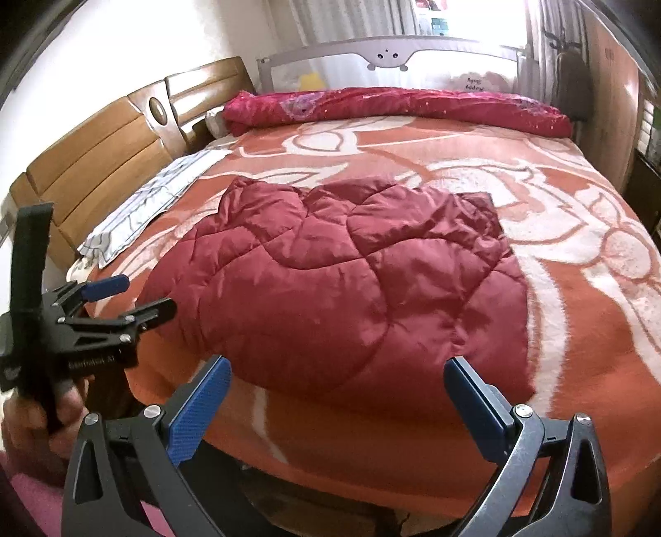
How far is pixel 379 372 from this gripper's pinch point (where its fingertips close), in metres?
0.078

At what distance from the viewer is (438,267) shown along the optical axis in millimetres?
228

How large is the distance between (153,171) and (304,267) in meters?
1.241

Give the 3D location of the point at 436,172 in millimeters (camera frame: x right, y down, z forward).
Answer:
(247, -269, 543)

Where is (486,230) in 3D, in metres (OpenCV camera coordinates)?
(0.190, -0.067, 0.276)

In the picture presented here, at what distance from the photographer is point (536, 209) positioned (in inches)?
15.90

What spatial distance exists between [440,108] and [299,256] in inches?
40.70

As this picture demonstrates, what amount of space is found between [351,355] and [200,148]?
4.949 feet

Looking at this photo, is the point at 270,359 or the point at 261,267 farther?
the point at 261,267

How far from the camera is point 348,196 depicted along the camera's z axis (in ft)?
1.095

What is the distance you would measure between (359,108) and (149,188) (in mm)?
975

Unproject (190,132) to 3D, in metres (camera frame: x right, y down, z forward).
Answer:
(-0.826, -0.856, 1.083)

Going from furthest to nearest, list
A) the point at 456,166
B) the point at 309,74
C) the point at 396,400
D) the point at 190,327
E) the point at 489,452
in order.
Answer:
the point at 309,74 > the point at 456,166 > the point at 190,327 > the point at 396,400 > the point at 489,452

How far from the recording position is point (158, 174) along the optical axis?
93.1 centimetres

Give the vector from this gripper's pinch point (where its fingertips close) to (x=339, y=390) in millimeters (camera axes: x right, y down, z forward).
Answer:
(2, 54, 71)

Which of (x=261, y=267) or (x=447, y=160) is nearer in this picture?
(x=261, y=267)

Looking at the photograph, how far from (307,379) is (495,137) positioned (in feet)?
3.180

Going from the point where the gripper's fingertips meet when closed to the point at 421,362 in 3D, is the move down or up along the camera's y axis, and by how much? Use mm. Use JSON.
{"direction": "down", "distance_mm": 25}

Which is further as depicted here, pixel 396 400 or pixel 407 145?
pixel 407 145

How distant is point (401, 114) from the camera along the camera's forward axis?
90.9 cm

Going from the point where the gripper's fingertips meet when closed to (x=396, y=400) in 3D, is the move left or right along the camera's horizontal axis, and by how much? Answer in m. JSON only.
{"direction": "right", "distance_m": 0.048}

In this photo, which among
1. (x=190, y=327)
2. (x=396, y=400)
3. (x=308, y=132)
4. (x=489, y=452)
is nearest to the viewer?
(x=489, y=452)

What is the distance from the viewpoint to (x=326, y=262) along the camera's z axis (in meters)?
0.249

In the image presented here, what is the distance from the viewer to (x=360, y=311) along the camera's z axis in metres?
0.216

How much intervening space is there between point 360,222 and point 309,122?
103.4cm

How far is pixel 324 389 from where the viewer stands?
0.205 metres

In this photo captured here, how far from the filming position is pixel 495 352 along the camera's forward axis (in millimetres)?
176
